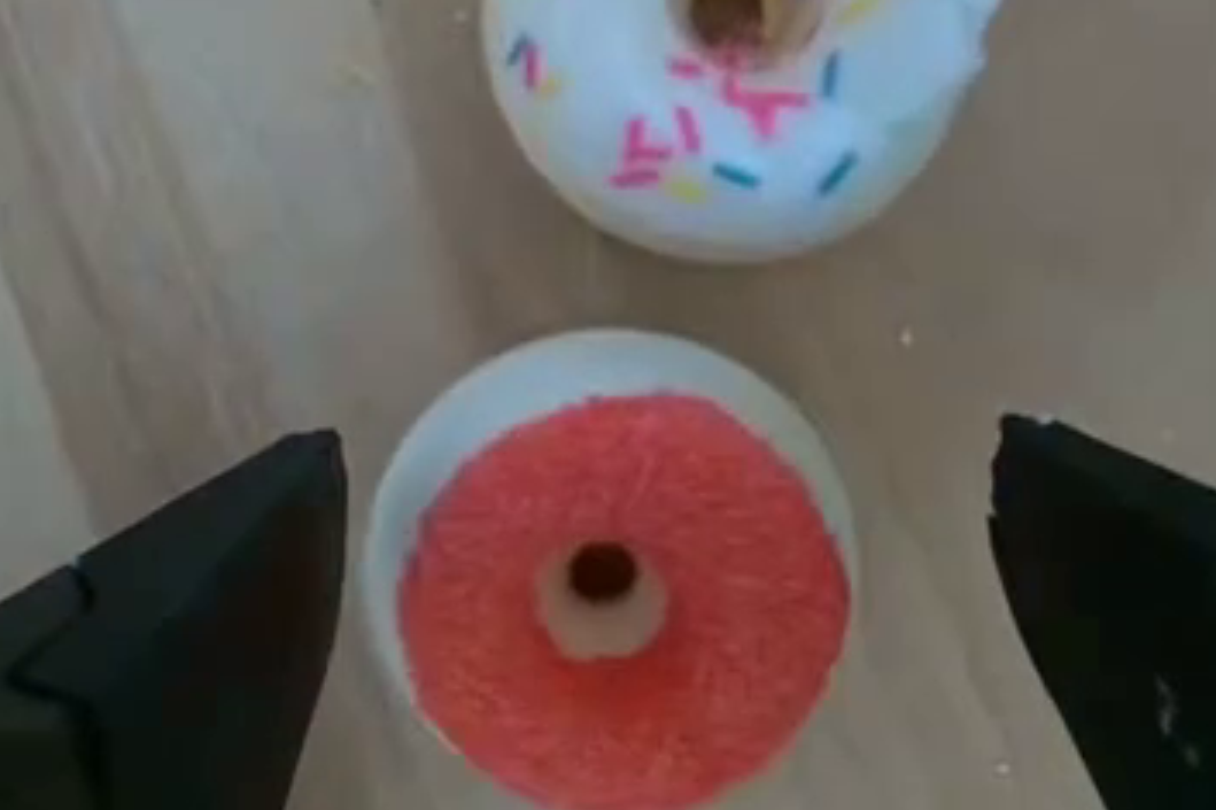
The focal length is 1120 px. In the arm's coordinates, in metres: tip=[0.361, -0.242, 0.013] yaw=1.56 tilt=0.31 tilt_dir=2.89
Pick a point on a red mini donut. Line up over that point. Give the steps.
Red mini donut: pixel (621, 739)
Spot straight below the gripper: (660, 450)
Gap right in the image ≈ -0.005 m
Gap up in the image ≈ -0.028 m
Image right, in the arm's axes = (cos(yaw), sin(yaw)) = (cos(1.56), sin(1.56)) = (0.011, 1.000)
Image up, in the arm's axes = (-sin(yaw), cos(yaw)) = (-1.000, 0.011)
Move = gap right × image right + gap up × image up = -0.005 × (0.011, 1.000) + (-0.028) × (-1.000, 0.011) = (0.028, -0.005) m
Goal = tip + move = (0.361, -0.242) + (0.028, -0.005) = (0.389, -0.247) m
Length of the move = √(0.028² + (-0.005)²) = 0.028 m
Lined up before the move (within 0.02 m)? 0.028 ≥ 0.02, so no
